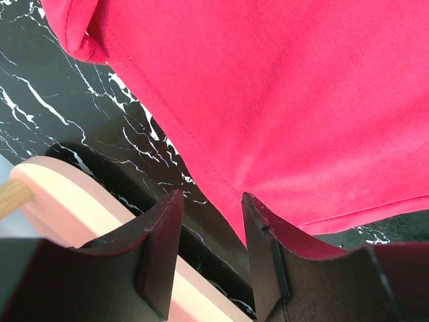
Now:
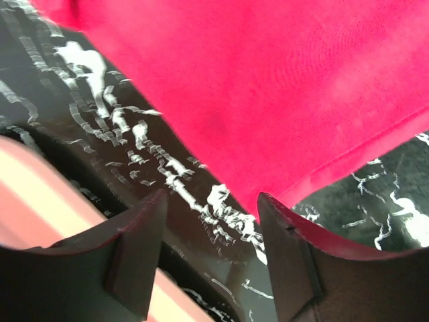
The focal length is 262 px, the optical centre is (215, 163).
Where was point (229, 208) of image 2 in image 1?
hidden
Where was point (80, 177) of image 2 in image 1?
[131, 194]
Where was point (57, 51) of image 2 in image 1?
[111, 77]
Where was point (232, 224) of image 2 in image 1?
hidden
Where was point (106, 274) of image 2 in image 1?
on the gripper
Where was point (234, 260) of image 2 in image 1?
hidden
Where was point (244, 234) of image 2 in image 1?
hidden
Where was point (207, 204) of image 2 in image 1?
hidden
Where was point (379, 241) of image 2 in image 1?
out of view
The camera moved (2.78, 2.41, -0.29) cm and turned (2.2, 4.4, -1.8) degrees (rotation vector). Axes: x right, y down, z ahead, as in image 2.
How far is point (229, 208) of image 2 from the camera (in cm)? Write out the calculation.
In image 1: hidden, so can't triangulate
Depth ≈ 20.7 cm
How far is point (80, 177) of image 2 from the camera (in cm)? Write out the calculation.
In image 1: (131, 194)
Lens distortion: small
Corrected for the turn = (131, 194) rotated by (-2.2, -4.4, 1.8) degrees = (107, 202)
Parallax in x = 107 − 80 = 27 px
Pixels from centre = 107 − 215 = -108 px
Depth = (focal length × move right − pixels from centre × move ahead) / parallax = (262 × 2.78 − (-108) × (-0.29)) / 27 = (728.36 − 31.32) / 27 = 697.04 / 27 = 25.8 cm
